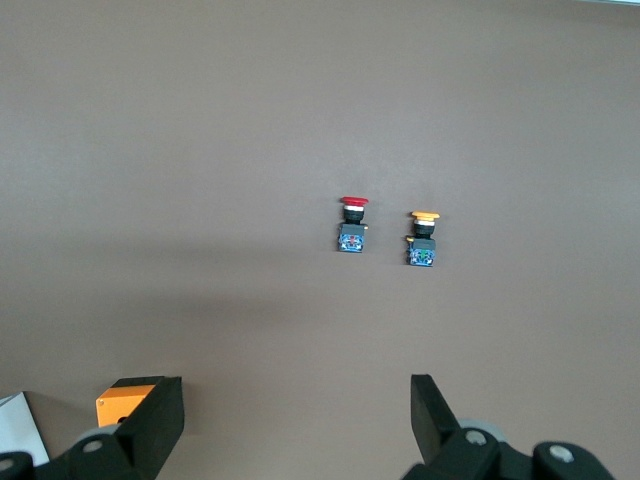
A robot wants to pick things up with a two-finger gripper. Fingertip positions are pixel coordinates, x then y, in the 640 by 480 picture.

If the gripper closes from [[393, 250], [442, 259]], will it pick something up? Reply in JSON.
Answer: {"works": true}

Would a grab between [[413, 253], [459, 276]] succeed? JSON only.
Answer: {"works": false, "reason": "finger_hits_object"}

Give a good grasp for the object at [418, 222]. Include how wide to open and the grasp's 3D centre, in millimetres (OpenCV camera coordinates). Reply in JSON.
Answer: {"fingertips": [[400, 236], [438, 240]], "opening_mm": 57, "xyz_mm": [141, -4, 564]}

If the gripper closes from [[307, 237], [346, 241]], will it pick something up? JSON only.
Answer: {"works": false, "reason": "finger_hits_object"}

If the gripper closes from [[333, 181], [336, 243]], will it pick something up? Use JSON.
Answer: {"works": false, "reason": "finger_hits_object"}

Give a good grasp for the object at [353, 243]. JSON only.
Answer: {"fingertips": [[333, 222], [372, 227]]}

